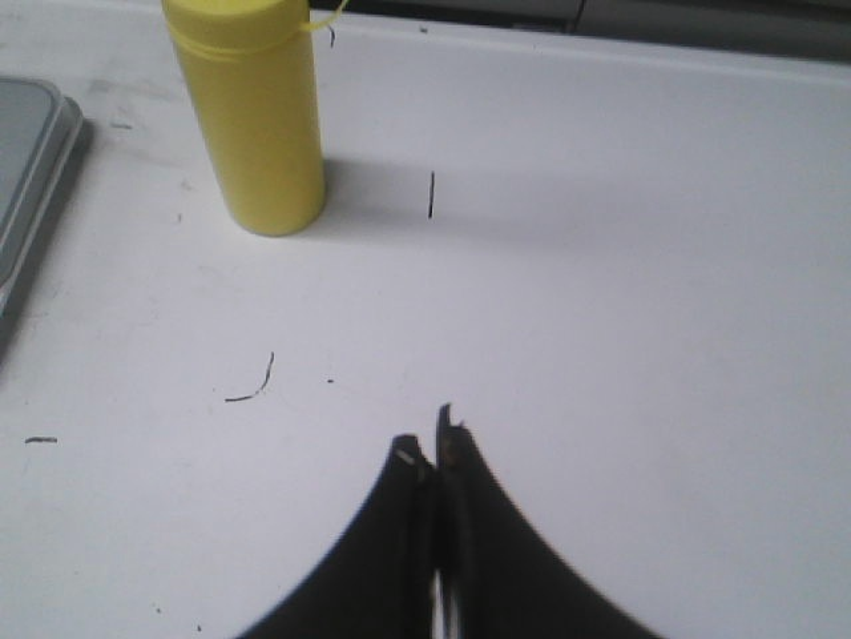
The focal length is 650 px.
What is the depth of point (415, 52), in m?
0.487
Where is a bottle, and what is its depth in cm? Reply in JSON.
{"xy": [243, 49], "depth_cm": 27.9}
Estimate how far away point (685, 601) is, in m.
0.321
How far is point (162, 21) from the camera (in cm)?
47.8
